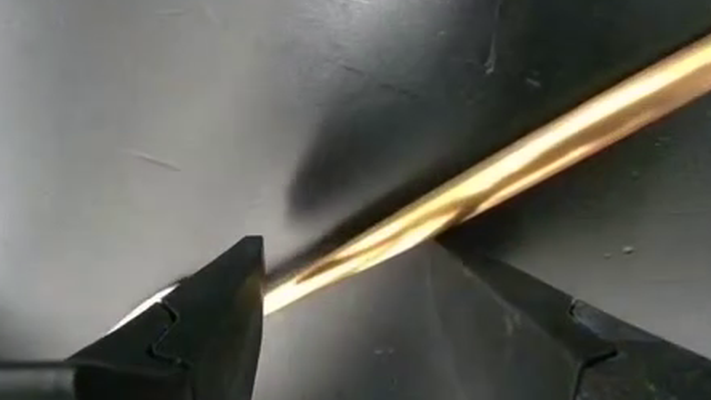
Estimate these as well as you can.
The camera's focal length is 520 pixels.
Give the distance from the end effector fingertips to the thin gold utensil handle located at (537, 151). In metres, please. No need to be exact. 0.04 m
